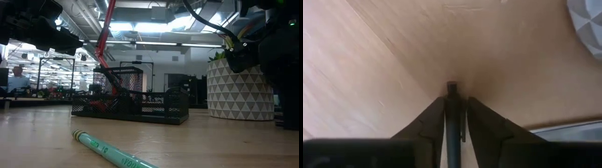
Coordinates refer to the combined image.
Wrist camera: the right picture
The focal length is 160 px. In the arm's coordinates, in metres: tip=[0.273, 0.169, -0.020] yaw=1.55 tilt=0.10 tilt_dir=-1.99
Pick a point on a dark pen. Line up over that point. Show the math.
Dark pen: at (452, 118)
Where the gripper would land: (456, 105)
Gap right in the image ~ -0.002 m
Gap up in the image ~ 0.000 m
Image right, in the arm's axes = (cos(yaw), sin(yaw)) = (cos(1.55), sin(1.55)) = (0.021, 1.000)
Image up, in the arm's axes = (-sin(yaw), cos(yaw)) = (-1.000, 0.021)
Move = gap right * image right + gap up * image up = -0.002 * (0.021, 1.000) + 0.000 * (-1.000, 0.021) = (0.000, -0.002) m
New position = tip + move = (0.273, 0.169) + (0.000, -0.002) = (0.273, 0.167) m
Distance to move = sqrt(0.000**2 + (-0.002)**2) = 0.002 m
Lined up before the move (within 0.02 m)? 0.002 < 0.02, so yes
